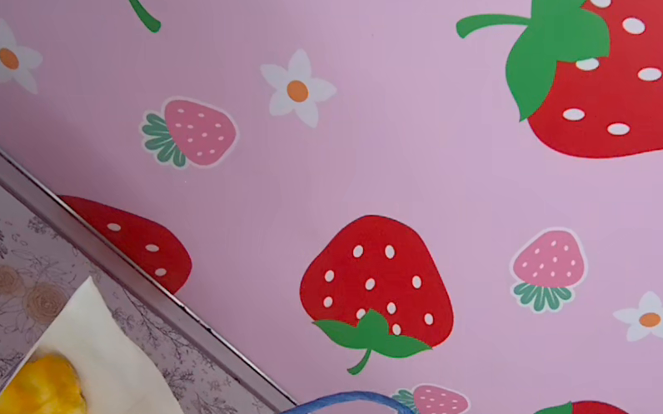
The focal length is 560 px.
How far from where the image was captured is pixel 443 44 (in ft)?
1.348

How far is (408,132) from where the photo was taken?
17.97 inches

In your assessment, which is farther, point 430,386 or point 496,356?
point 430,386

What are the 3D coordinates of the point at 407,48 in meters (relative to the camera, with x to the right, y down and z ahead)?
(0.058, -0.109, 0.420)

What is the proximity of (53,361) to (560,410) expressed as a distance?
0.503 meters

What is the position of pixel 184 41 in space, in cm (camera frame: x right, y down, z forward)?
(-11.7, -12.3, 46.7)

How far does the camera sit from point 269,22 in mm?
439

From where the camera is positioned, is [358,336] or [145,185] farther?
[358,336]

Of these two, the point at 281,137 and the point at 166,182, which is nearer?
the point at 281,137

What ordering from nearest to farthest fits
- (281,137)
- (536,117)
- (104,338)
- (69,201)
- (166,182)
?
(104,338) < (536,117) < (281,137) < (166,182) < (69,201)

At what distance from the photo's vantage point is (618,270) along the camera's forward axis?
473mm

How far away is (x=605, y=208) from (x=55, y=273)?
0.501m

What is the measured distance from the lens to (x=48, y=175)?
58.7 cm

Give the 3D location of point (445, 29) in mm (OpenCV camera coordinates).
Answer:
(83, -118, 405)

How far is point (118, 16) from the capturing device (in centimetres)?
47.1

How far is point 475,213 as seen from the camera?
1.578 ft

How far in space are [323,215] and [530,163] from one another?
19.2cm

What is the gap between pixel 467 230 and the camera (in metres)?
0.493

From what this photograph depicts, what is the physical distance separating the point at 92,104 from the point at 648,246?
1.647 feet

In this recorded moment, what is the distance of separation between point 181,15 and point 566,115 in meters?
0.306

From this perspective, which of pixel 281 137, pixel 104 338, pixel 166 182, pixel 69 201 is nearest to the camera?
pixel 104 338

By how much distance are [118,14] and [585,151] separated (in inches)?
15.16

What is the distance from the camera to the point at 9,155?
585mm
